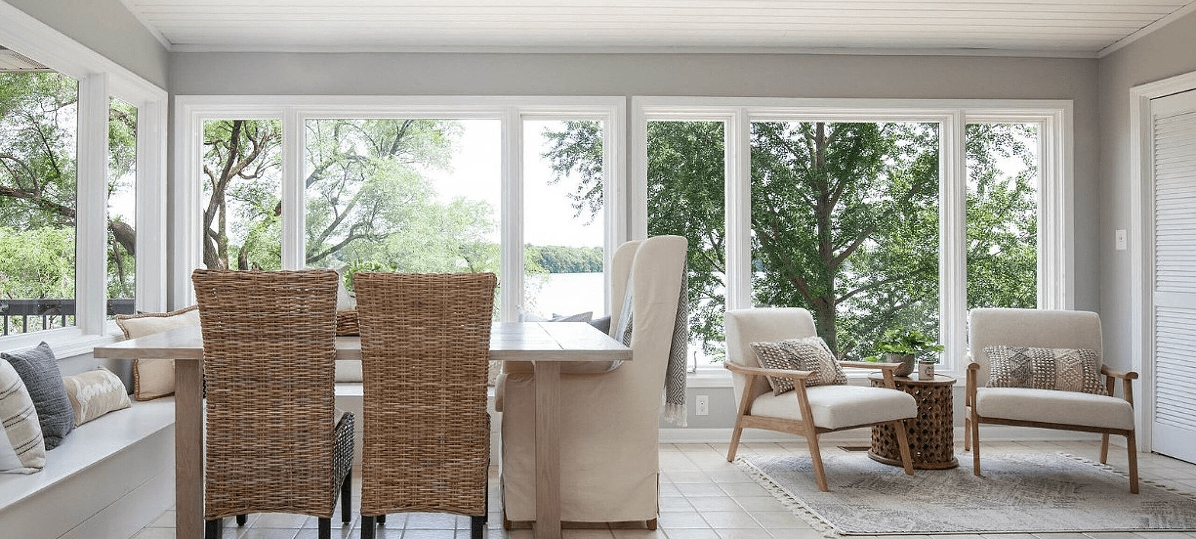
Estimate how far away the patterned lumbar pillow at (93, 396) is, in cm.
360.7
